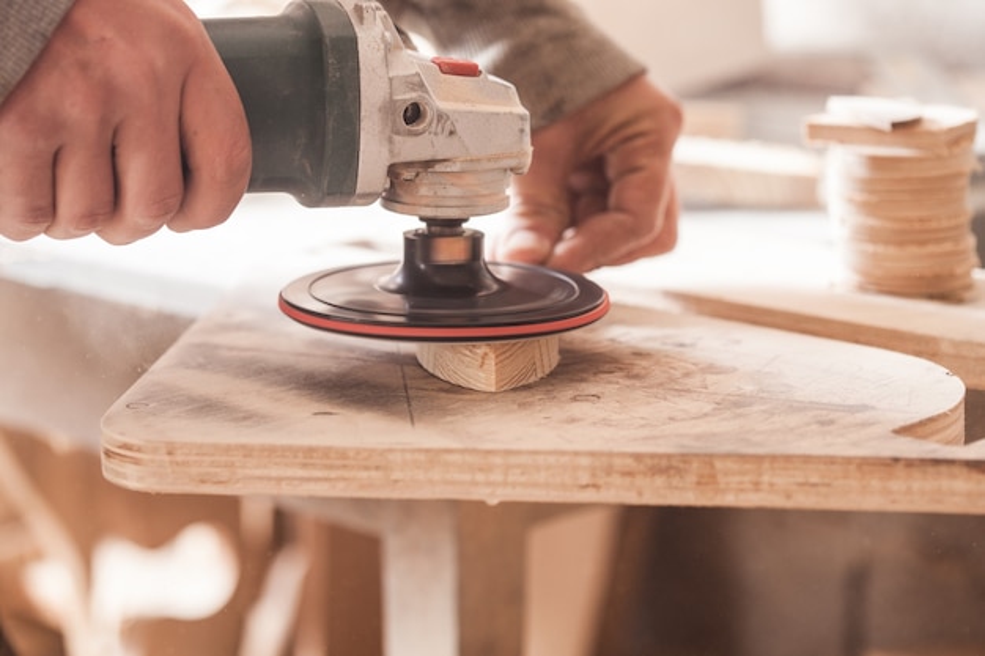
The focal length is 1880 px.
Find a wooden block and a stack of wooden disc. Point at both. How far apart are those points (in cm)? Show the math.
Wooden block: pixel (900, 136), depth ≈ 87.5 cm
Stack of wooden disc: pixel (900, 194), depth ≈ 88.8 cm
Offset in the image plane ≈ 2.6 cm
Depth offset = 88.8 - 87.5 = 1.3 cm
Straight-line distance = √(offset in the image plane² + depth offset²) = √(2.6² + 1.3²) = 2.9 cm
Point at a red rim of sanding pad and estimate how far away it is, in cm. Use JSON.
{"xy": [446, 316], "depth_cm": 75.4}
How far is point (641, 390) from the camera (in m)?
0.758
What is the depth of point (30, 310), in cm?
99.2
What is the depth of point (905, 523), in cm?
115.4
